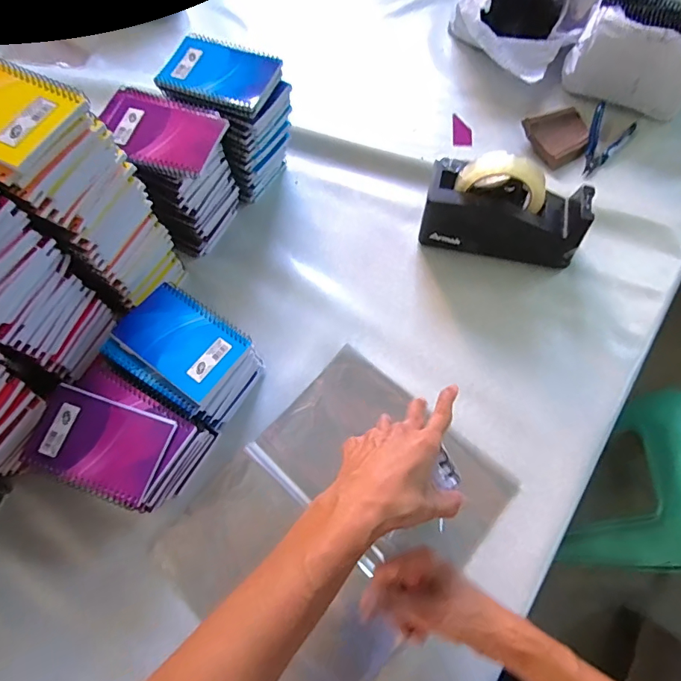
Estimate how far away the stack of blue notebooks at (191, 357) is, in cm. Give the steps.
Edges: (122, 317), (240, 404)
True size across the line of sight ≈ 16.9 cm
Size in the image = √((240 - 122)² + (404 - 317)²) = 147 px
Focal length ≈ 430 px
Distance from the camera = focal length · true size / size in the image = 430 · 16.9 / 147 = 49.4 cm
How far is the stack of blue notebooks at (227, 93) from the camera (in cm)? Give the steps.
Edges: (185, 36), (283, 169)
True size across the line of sight ≈ 22.6 cm
Size in the image = √((283 - 185)² + (169 - 36)²) = 165 px
Distance from the camera = focal length · true size / size in the image = 430 · 22.6 / 165 = 58.9 cm
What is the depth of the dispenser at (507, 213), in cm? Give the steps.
Edges: (426, 195), (590, 227)
True size across the line of sight ≈ 21.2 cm
Size in the image = √((590 - 426)² + (227 - 195)²) = 167 px
Distance from the camera = focal length · true size / size in the image = 430 · 21.2 / 167 = 54.6 cm
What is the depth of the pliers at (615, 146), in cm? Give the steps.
Edges: (603, 102), (586, 177)
True size across the line of sight ≈ 11.7 cm
Size in the image = √((603 - 586)² + (177 - 102)²) = 77 px
Distance from the camera = focal length · true size / size in the image = 430 · 11.7 / 77 = 65.3 cm
